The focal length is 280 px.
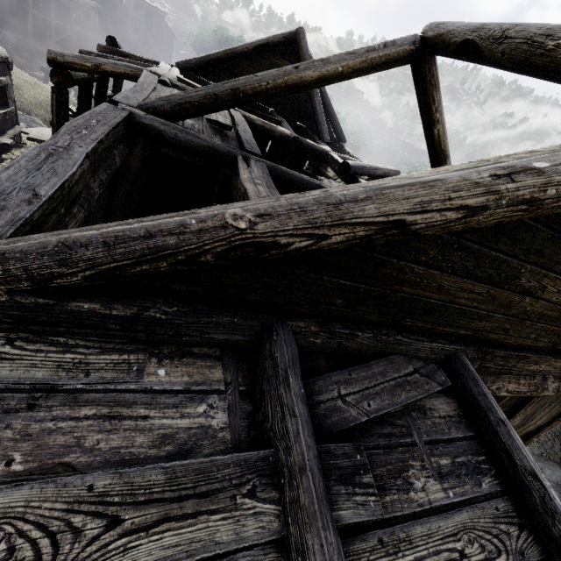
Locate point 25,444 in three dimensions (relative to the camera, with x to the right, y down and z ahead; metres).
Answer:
(-1.23, 0.79, 1.35)

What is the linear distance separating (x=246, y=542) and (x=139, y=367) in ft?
3.63

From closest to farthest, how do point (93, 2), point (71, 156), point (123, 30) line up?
point (71, 156) → point (93, 2) → point (123, 30)

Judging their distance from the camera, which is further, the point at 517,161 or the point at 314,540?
the point at 517,161

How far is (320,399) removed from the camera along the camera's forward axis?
212cm

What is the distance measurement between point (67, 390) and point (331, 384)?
1.74m

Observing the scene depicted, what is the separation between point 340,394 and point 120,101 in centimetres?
594

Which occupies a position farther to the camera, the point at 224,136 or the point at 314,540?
the point at 224,136

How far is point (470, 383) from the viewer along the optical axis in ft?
9.54

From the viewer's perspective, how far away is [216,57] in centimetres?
1169

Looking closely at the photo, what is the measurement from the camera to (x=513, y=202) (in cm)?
165

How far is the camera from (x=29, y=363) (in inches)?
60.7

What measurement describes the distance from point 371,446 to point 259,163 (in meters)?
5.10

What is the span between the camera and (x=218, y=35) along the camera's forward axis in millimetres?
48750

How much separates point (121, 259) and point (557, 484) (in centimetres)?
1613

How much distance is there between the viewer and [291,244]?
5.33 feet

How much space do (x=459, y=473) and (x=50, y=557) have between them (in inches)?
107

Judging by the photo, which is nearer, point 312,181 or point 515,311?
point 515,311

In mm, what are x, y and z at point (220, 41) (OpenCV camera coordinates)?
(-10563, -42019, 49344)

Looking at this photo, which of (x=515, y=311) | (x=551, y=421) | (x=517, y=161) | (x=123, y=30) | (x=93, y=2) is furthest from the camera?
(x=123, y=30)

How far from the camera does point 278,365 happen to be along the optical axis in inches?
79.2

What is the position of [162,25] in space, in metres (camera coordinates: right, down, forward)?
(-19.16, -41.39, 45.59)

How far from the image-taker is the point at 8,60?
1123 centimetres
